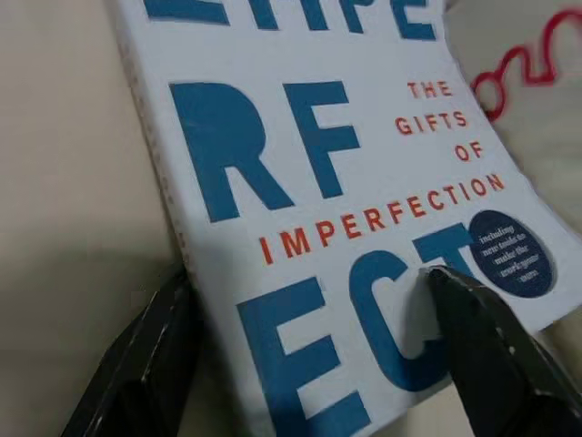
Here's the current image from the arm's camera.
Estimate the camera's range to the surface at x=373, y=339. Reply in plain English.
The surface at x=373, y=339 appears at a camera distance of 0.097 m.
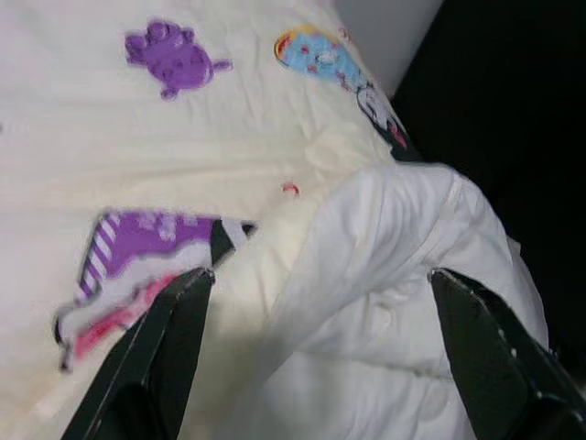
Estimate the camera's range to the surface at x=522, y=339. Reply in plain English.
The surface at x=522, y=339 appears at a camera distance of 0.077 m.
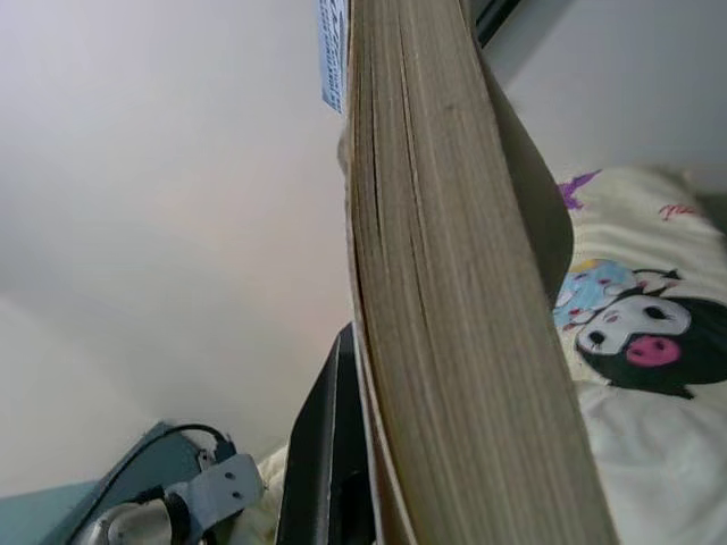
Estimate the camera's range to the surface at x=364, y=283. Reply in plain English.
The surface at x=364, y=283 appears at a camera distance of 0.074 m.
